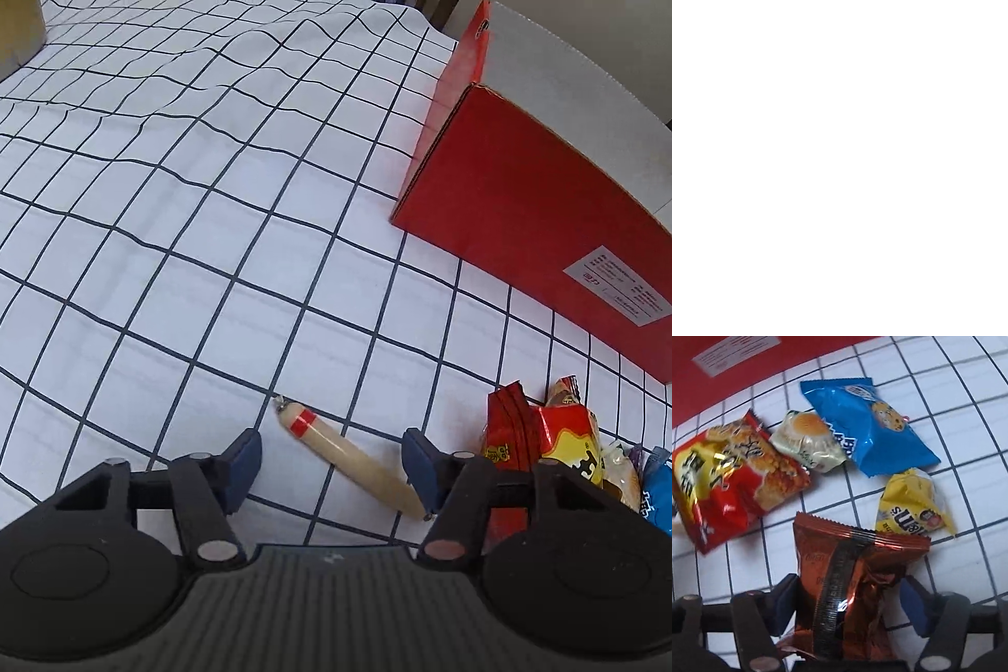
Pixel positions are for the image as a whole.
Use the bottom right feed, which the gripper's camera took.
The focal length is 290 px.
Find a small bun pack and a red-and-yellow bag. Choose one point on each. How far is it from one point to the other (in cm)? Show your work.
Small bun pack: at (807, 442), depth ≈ 19.7 cm
Red-and-yellow bag: at (733, 478), depth ≈ 19.3 cm
Difference across the image ≈ 5.8 cm
Depth difference = 19.7 - 19.3 = 0.4 cm
Straight-line distance = sqrt(difference across the image^2 + depth difference^2) = sqrt(5.8^2 + 0.4^2) = 5.8 cm
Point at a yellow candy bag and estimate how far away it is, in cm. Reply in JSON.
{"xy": [912, 505], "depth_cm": 16.4}
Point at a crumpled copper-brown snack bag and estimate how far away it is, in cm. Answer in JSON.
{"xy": [853, 559], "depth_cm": 13.1}
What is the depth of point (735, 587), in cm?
21.9
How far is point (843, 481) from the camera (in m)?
0.218
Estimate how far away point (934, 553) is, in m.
0.186
